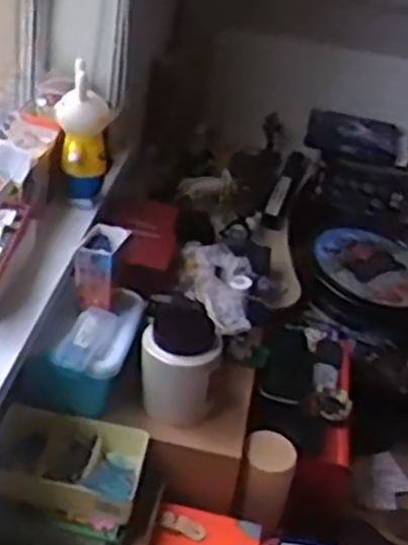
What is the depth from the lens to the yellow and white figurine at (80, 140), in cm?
121.3
